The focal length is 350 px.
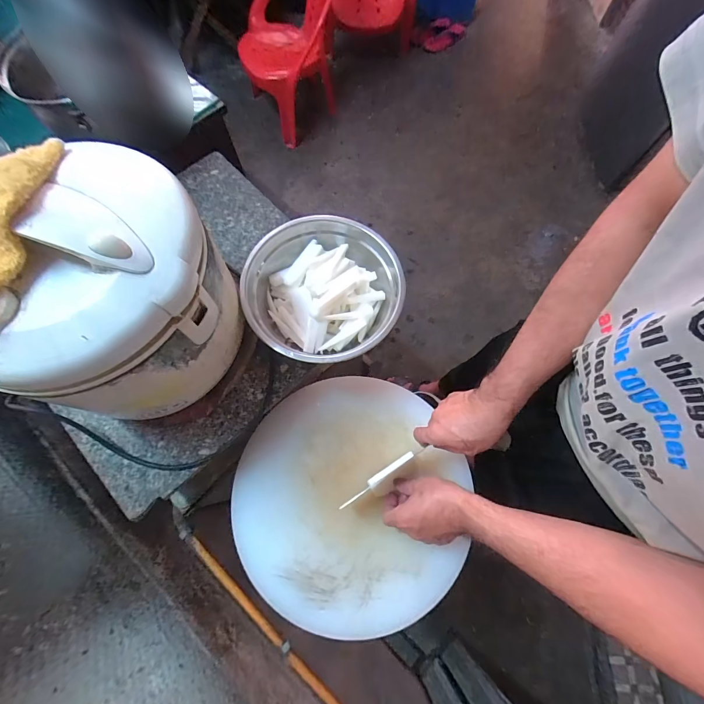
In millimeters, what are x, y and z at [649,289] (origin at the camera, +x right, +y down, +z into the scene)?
(227, -47, 269)

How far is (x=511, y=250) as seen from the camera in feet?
5.132

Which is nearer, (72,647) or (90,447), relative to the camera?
(72,647)

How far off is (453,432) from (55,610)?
0.443 m

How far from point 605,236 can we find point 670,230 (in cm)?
5.8

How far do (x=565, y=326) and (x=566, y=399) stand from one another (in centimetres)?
12.6

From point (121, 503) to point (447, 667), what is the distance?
3.305 feet

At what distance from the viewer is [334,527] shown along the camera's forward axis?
53.0cm

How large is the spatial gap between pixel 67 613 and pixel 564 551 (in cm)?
46.8

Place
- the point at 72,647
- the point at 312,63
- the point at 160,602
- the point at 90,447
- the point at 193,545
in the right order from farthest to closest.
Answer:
the point at 312,63 → the point at 193,545 → the point at 90,447 → the point at 160,602 → the point at 72,647

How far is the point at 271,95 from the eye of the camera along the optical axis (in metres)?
2.010

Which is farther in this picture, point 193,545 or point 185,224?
point 193,545

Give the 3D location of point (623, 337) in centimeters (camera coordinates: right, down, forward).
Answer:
(19.8, -1.1, 25.7)

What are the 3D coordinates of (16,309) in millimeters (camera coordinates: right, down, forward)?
(-284, -36, 299)

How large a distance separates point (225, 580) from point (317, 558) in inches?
7.61

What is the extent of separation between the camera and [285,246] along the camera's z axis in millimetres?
556

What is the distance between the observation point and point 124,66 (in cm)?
56.9

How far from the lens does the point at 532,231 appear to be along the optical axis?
5.310 ft

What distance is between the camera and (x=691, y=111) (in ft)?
0.801

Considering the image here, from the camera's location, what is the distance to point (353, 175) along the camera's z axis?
1.832 metres

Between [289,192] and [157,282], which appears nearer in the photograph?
[157,282]

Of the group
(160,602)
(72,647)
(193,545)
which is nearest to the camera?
(72,647)

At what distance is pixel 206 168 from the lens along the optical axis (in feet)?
2.222
